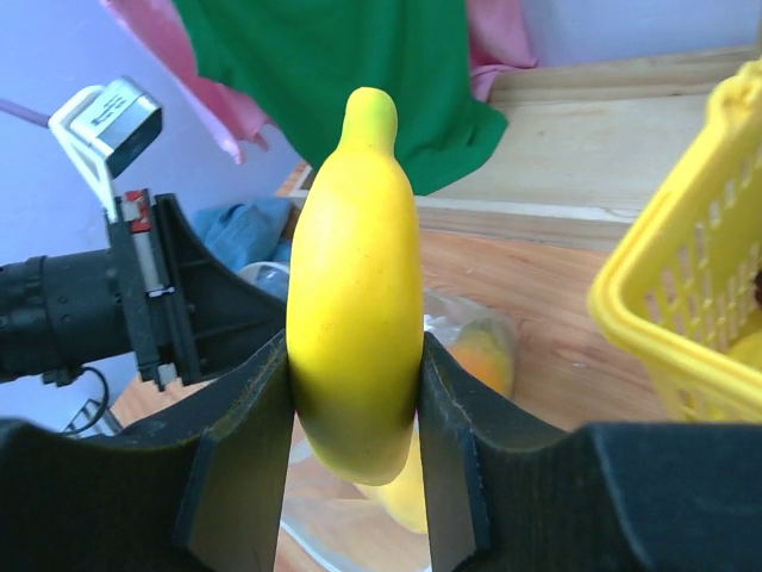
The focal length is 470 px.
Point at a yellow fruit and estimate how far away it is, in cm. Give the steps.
Location: (355, 286)
Edges: (289, 286), (422, 286)
Apparent size = 422 - 289 = 133 px
True size ≈ 3.3 cm
Depth = focal length · true size / apparent size = 470 · 3.3 / 133 = 11.7 cm
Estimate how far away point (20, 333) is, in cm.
20.7
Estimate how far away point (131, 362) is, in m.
0.763
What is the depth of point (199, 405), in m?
0.087
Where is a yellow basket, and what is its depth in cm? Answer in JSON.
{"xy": [673, 285], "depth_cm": 25.2}
